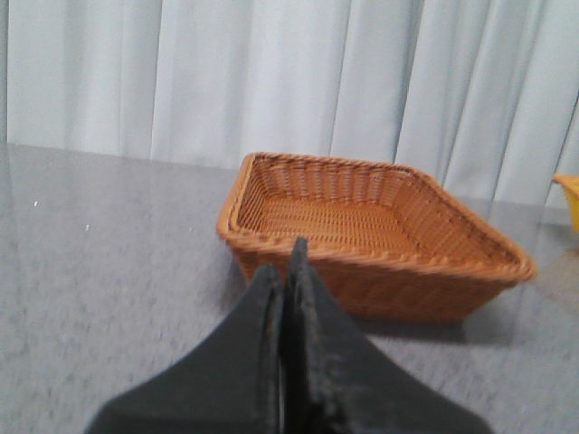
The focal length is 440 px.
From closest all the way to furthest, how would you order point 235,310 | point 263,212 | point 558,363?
point 235,310 → point 558,363 → point 263,212

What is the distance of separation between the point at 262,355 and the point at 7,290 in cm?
33.4

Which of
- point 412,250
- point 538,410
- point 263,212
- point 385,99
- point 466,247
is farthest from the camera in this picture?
point 385,99

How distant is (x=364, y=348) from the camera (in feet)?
0.257

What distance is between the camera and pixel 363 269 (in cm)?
31.0

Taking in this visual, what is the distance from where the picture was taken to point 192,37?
0.725 m

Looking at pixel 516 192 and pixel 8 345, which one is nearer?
pixel 8 345

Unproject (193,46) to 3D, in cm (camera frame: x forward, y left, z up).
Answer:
(72.9, 15.9, 24.6)

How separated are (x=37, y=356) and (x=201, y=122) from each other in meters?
0.547

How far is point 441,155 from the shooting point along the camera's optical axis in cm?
78.6

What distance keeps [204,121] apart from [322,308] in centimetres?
70.8

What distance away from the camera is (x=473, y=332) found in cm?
35.6

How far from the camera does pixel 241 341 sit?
8.0 centimetres

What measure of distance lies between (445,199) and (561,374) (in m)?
0.213

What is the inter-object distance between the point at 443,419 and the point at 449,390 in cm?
26.0

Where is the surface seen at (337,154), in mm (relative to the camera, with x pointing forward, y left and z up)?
(784, -84, 76)

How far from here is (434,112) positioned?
75.9cm

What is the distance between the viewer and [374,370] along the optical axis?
2.78 inches

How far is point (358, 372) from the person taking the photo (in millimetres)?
69

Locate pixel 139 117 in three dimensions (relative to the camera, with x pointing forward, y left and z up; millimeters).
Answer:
(757, 256, 136)

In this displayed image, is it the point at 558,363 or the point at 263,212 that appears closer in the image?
the point at 558,363

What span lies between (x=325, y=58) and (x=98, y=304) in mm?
546
